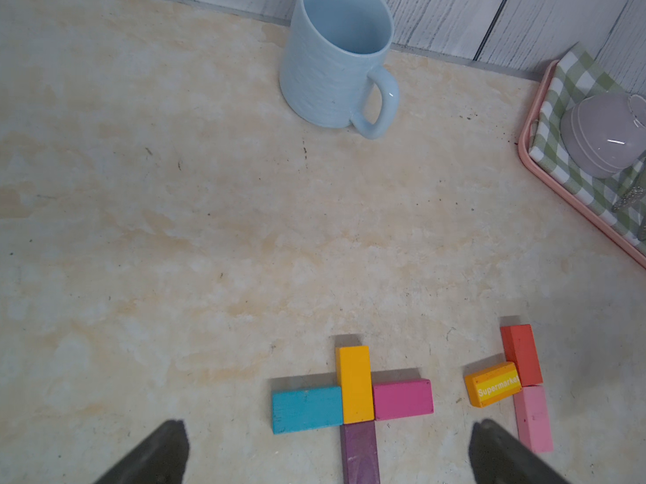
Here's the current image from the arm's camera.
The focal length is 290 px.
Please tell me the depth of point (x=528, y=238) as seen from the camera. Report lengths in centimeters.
About 38.2 centimeters.
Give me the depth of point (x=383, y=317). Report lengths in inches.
Point (x=383, y=317) sits about 11.6 inches away.
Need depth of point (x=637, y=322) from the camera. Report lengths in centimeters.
That's 39.9 centimeters.
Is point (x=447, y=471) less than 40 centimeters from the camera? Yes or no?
yes
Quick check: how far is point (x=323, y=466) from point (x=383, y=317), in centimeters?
Estimated: 13.4 centimeters.
